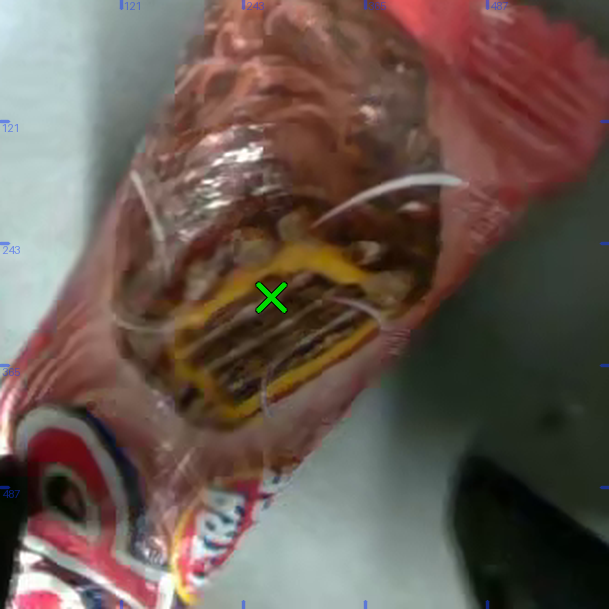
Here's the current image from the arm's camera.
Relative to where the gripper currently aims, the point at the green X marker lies 0.5 cm to the right and 4.0 cm up.
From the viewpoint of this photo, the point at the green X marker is 7.0 cm away.
